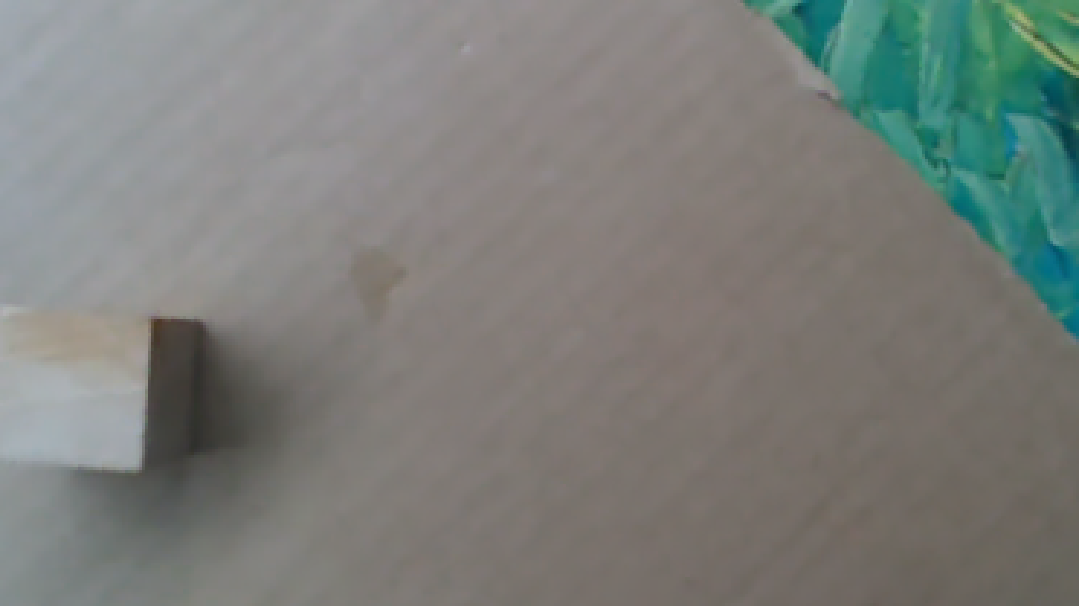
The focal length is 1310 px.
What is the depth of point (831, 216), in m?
0.298
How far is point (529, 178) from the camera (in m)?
0.293
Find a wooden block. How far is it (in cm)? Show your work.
Position in the image: (94, 369)
Edge pixels: (88, 468), (98, 318)
Size in the image = sqrt((98 - 88)^2 + (468 - 318)^2) = 150 px
True size: about 2.9 cm
Depth = focal length * true size / size in the image = 1310 * 2.9 / 150 = 25.3 cm
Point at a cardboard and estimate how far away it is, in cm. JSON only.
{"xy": [346, 94], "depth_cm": 29.2}
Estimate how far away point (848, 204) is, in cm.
29.8
